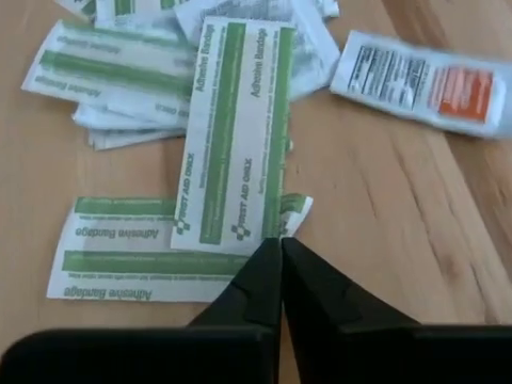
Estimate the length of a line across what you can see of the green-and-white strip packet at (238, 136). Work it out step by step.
Actual size ≈ 3.1 cm
Edge pixels: (188, 132), (285, 140)
Size in pixels = √((285 − 188)² + (140 − 132)²) = 97 px
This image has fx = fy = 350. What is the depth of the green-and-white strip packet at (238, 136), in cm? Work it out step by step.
Depth = focal length × actual size / size in pixels = 350 × 3.1 / 97 = 11.2 cm
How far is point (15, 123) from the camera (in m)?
0.118
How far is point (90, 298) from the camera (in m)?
0.100
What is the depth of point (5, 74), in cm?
12.3
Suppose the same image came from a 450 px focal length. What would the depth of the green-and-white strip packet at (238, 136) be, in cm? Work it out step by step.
Depth = focal length × actual size / size in pixels = 450 × 3.1 / 97 = 14.4 cm
